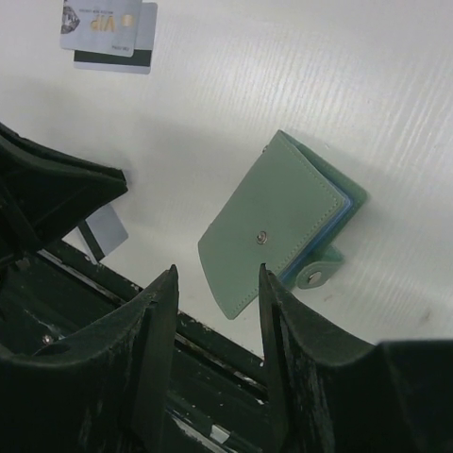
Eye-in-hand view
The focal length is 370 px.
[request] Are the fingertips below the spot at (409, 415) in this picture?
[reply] no
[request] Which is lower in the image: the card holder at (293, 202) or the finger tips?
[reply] the finger tips
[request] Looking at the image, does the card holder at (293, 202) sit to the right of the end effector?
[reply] yes
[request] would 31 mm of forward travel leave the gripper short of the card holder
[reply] yes
